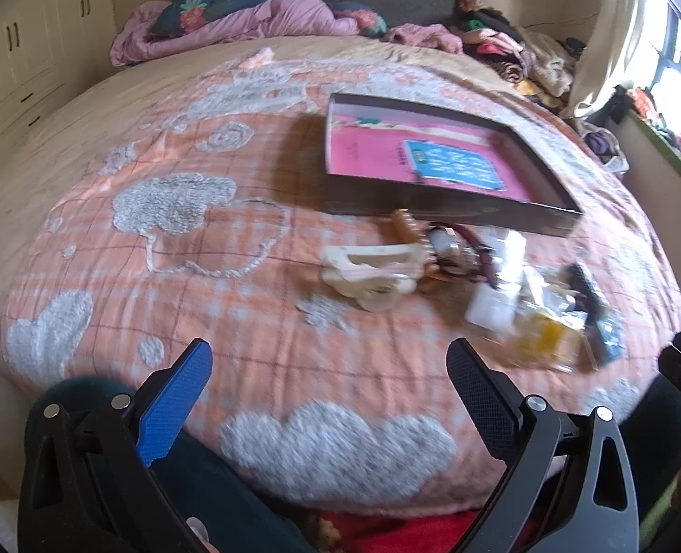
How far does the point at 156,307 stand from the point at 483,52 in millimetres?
1889

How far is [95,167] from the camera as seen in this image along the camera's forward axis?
0.281 metres

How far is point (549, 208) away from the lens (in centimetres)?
23.2

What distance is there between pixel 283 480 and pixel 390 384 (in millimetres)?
99

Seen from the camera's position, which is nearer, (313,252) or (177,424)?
(177,424)

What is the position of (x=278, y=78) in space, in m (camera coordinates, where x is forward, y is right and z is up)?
(0.490, -0.128, 0.419)

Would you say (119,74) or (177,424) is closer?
(177,424)

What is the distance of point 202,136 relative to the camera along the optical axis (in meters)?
0.319

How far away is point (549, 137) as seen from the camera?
1.601 ft

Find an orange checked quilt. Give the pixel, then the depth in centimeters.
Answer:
(244, 255), 21.3 centimeters

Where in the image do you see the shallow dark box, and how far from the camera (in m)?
(444,172), 0.299 m

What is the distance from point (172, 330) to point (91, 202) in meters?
0.227

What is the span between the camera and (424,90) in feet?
1.740

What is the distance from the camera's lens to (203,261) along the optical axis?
208 mm

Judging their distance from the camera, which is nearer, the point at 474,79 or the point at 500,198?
the point at 500,198

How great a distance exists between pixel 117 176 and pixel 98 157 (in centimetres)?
11.0

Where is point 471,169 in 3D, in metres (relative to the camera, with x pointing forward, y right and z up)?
(0.313, 0.165, 0.132)

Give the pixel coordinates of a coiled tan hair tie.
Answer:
(404,223)

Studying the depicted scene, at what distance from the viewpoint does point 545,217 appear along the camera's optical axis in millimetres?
243

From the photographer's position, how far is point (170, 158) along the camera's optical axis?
11.52 inches
